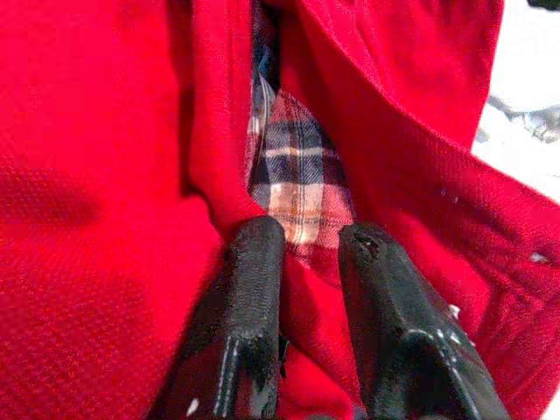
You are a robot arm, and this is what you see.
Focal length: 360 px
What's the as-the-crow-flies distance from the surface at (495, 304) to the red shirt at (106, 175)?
They're about 104 millimeters apart.

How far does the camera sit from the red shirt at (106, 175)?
Approximately 75 millimeters.

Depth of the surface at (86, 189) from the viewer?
It's roughly 69 millimeters from the lens.

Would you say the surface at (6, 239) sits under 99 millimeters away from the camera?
Yes.

